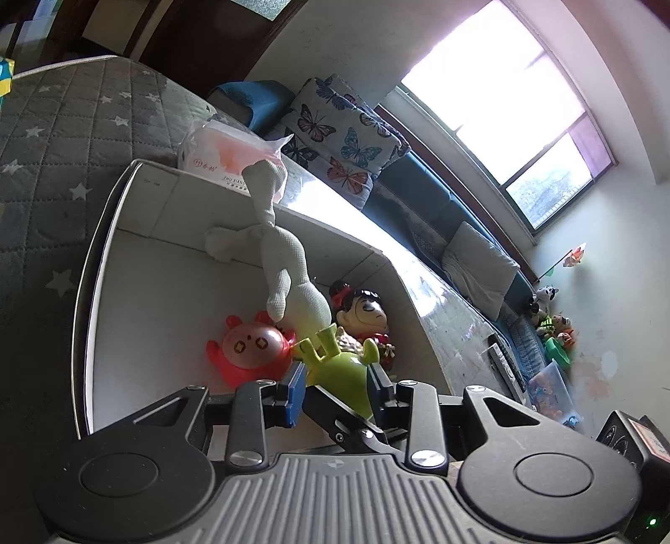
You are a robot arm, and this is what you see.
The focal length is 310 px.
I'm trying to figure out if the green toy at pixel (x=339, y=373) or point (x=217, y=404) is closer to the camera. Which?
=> Point (x=217, y=404) is in front.
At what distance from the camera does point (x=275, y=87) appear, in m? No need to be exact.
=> It's about 1.30 m away.
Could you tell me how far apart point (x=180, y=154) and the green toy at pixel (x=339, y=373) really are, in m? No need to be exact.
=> I'd say 0.28 m.
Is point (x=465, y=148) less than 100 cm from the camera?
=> No.
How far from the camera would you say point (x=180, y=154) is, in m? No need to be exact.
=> About 0.28 m from the camera.
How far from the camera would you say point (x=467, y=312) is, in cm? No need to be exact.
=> It's about 67 cm away.
